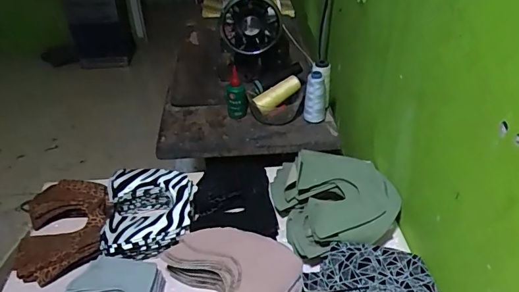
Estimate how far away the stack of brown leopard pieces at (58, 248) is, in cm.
68.1
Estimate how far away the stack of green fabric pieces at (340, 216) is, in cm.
66.8
